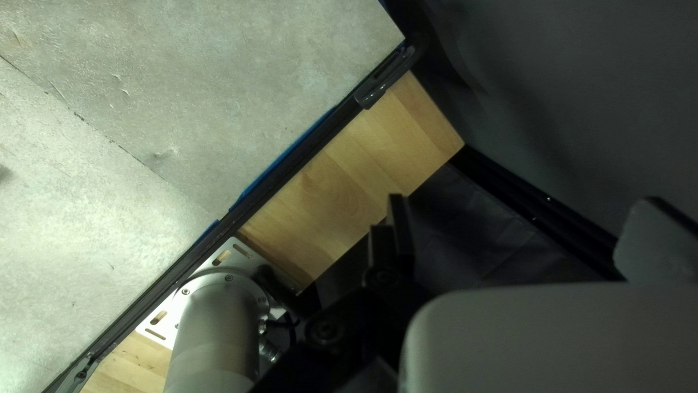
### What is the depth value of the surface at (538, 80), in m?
0.41 m

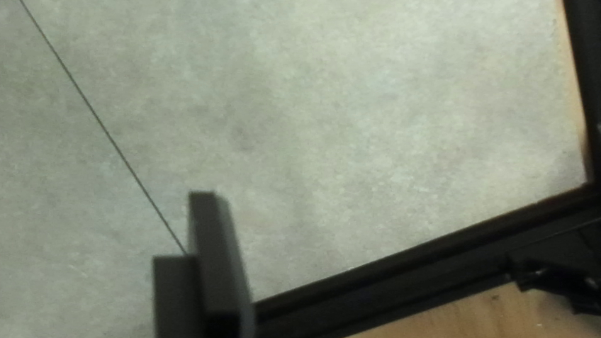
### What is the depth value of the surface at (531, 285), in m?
0.32 m

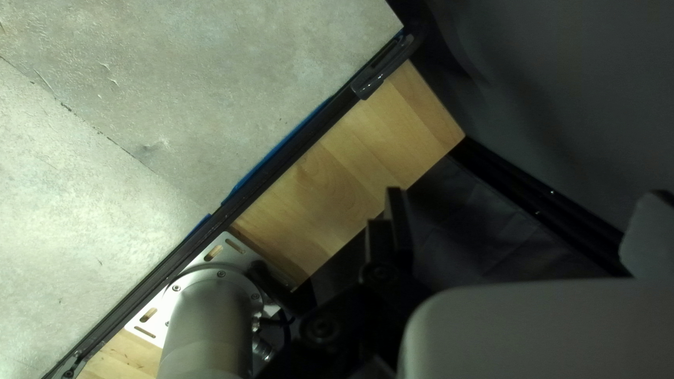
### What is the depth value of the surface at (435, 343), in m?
0.07 m

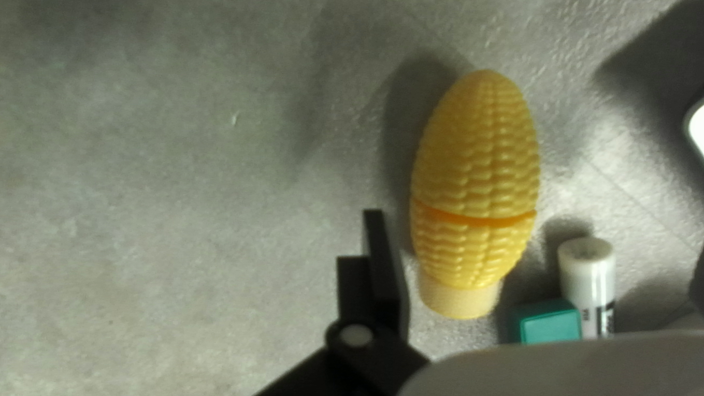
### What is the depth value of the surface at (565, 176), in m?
0.19 m

